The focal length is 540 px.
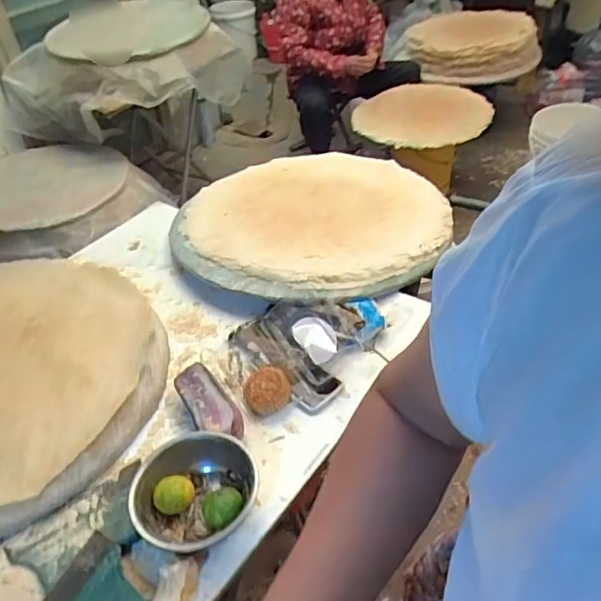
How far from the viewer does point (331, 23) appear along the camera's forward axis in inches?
91.29

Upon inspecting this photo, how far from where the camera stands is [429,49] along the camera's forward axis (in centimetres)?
261.9

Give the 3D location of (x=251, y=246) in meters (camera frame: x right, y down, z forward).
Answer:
(-0.105, -0.115, 1.143)

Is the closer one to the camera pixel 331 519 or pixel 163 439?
pixel 331 519

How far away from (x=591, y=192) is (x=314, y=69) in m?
2.39

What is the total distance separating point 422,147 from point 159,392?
5.398 feet

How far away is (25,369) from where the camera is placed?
962 millimetres

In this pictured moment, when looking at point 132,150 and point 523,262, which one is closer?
point 523,262

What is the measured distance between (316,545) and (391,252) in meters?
0.79

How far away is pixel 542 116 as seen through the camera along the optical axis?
7.167 feet

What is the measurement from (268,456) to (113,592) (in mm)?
260

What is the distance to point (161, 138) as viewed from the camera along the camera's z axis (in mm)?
2438

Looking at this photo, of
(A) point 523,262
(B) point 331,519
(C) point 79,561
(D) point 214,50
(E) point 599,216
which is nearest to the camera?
(E) point 599,216

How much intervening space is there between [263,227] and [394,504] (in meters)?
0.90

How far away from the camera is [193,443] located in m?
0.76

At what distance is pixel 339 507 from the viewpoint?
37.0cm

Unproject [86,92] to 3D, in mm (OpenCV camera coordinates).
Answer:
(-815, -794, 2050)

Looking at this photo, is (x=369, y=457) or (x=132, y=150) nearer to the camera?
(x=369, y=457)

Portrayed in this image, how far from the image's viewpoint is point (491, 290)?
23.4 cm

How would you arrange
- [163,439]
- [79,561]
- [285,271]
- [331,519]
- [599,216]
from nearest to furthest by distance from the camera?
1. [599,216]
2. [331,519]
3. [79,561]
4. [163,439]
5. [285,271]

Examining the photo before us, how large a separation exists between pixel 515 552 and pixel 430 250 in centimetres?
91.0

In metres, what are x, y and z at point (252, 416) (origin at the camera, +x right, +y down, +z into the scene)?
(-0.076, 0.182, 0.843)

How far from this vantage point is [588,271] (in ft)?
0.65
